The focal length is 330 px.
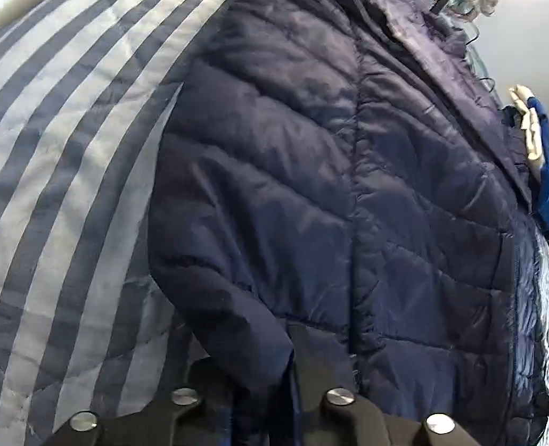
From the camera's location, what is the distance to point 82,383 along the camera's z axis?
0.09 metres

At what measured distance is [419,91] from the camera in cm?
27.0

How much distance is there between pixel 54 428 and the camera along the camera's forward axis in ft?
0.25

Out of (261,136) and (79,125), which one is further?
(261,136)

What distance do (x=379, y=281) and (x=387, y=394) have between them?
6.2 centimetres

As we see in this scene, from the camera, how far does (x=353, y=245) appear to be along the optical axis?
0.17 m

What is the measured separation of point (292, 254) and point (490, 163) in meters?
0.37

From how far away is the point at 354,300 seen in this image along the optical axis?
156 millimetres

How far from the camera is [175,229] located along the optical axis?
10.9 centimetres

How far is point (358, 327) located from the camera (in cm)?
14.9

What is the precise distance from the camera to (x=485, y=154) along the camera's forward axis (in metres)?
0.36

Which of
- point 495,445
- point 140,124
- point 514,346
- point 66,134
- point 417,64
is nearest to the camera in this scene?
point 66,134

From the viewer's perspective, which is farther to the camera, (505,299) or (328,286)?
(505,299)

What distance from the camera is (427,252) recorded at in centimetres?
21.1

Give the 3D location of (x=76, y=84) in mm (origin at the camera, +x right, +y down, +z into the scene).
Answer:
(-91, -68, 123)

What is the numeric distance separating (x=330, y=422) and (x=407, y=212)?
0.560ft

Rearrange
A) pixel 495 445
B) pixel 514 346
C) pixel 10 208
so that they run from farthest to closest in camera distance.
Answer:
pixel 514 346 > pixel 495 445 > pixel 10 208

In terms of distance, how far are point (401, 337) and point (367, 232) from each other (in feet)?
0.21

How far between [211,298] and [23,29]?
0.17 meters

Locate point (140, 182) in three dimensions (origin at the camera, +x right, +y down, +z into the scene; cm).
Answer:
(-5.7, -1.8, 13.0)

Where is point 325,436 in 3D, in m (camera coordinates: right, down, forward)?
(0.012, 0.048, 0.061)

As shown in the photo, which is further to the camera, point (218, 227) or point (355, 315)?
point (355, 315)

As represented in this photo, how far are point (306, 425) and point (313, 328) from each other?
0.07 m
